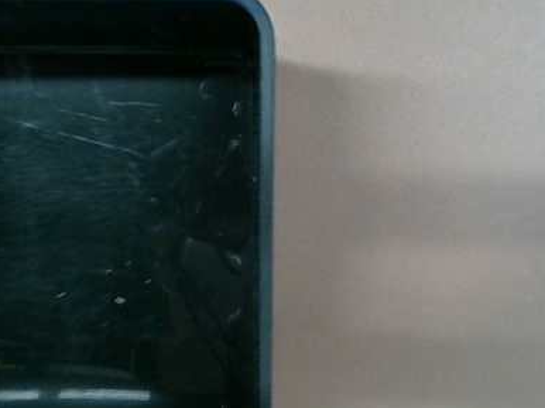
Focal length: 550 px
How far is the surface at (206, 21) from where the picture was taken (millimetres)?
roughly 183 mm
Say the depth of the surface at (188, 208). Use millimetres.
roughly 266 mm
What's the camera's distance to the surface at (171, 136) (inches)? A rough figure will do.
roughly 10 in
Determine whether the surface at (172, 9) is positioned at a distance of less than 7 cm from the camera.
no
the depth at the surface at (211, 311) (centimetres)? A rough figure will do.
roughly 28 cm
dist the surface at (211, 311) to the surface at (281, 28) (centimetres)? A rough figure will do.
roughly 14 cm
